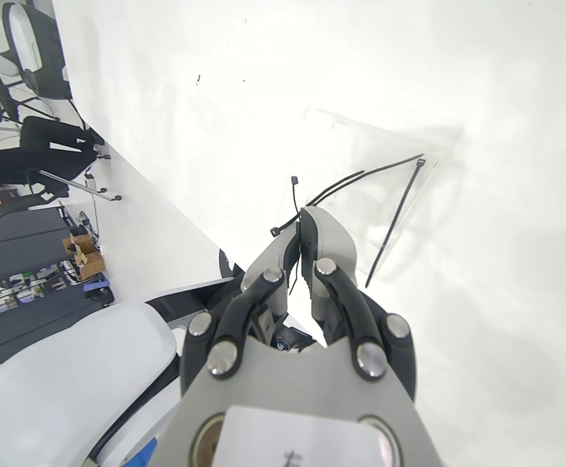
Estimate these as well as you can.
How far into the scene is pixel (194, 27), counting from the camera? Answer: Roughly 0.221 m
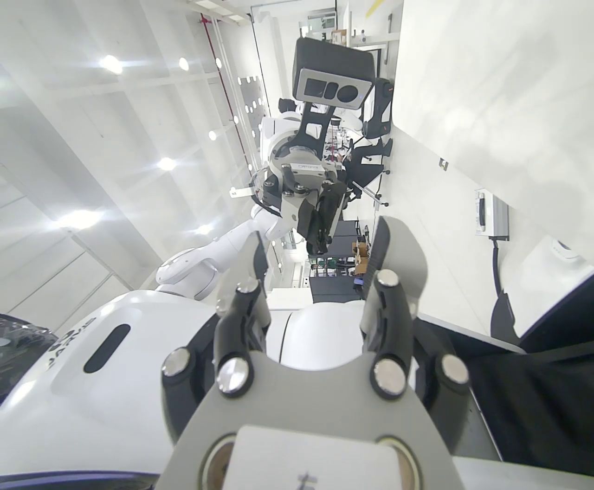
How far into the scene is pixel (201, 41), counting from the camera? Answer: Roughly 5.831 m
